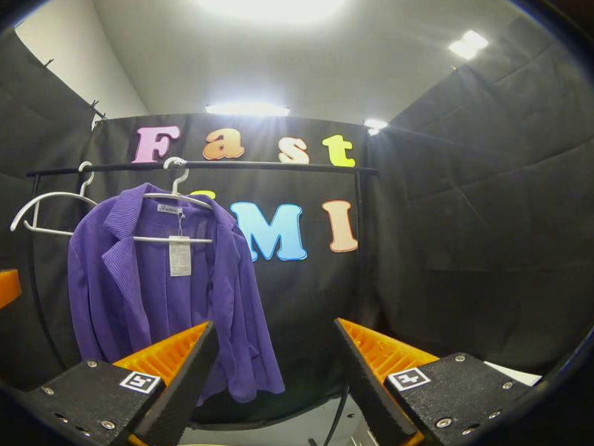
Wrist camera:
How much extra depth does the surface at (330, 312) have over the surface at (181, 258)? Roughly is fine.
The gap is 61 cm.
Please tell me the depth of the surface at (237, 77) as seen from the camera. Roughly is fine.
I'd say 218 cm.
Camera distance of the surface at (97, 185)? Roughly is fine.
I'd estimate 91 cm.
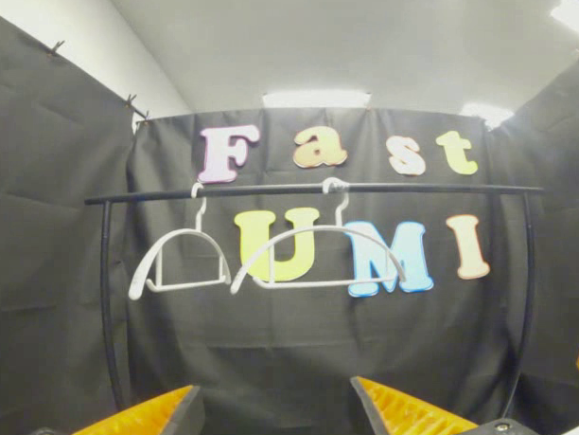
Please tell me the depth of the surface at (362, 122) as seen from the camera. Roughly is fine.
I'd say 142 cm.
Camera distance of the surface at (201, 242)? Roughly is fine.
I'd estimate 120 cm.
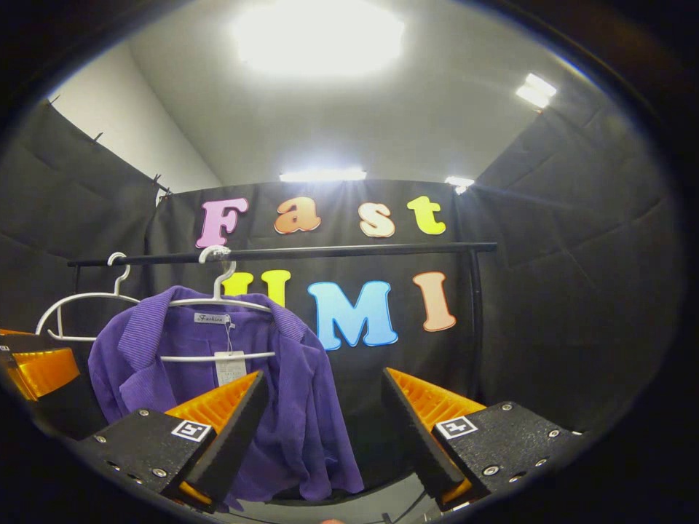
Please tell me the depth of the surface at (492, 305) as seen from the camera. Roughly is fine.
I'd say 83 cm.
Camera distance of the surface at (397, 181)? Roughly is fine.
I'd estimate 125 cm.
